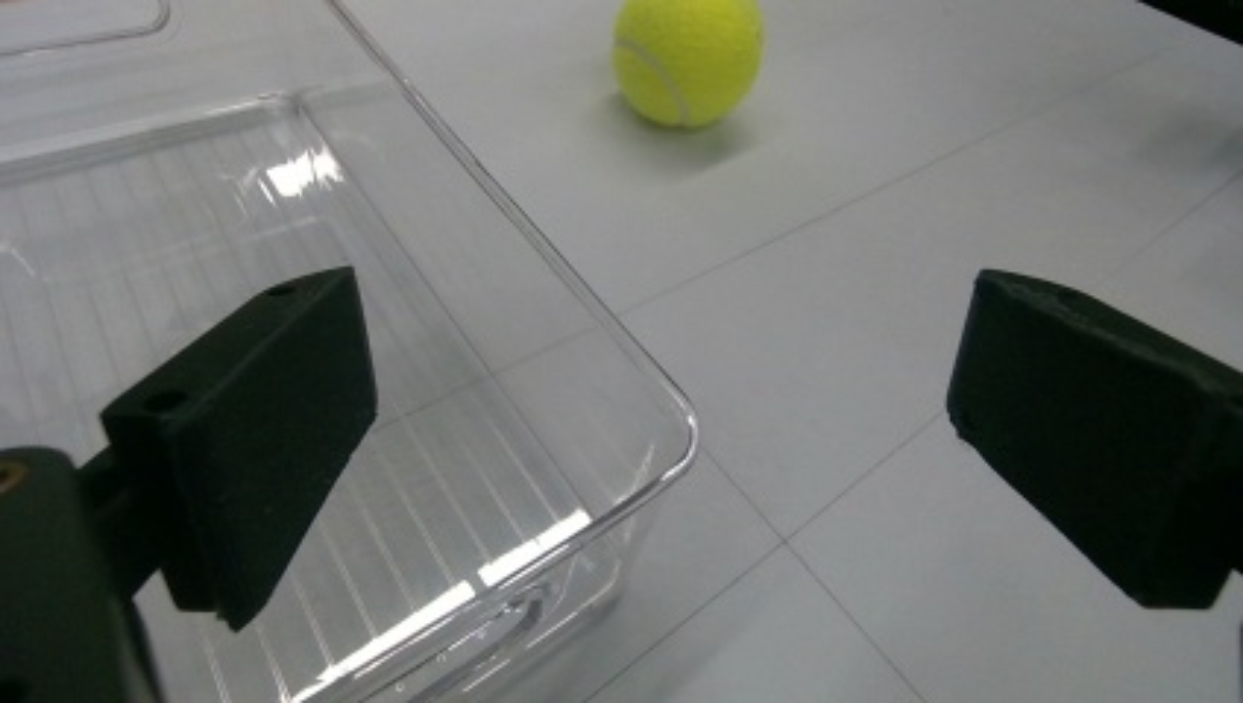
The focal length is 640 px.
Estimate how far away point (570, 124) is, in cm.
28.9
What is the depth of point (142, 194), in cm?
22.5
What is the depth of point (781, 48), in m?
0.366
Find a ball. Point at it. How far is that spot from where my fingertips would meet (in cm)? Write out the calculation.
Where the fingertips would meet: pixel (649, 324), depth ≈ 10.8 cm
Ball: pixel (690, 57), depth ≈ 25.7 cm
Forward = object depth − fingertip depth = 25.7 − 10.8 = 14.9 cm
Right of the fingertips ≈ 2.3 cm
Down from the fingertips ≈ -11.5 cm
Straight-line distance = √(forward² + right² + down²) = √(14.9² + 2.3² + (-11.5)²) = 19.0 cm
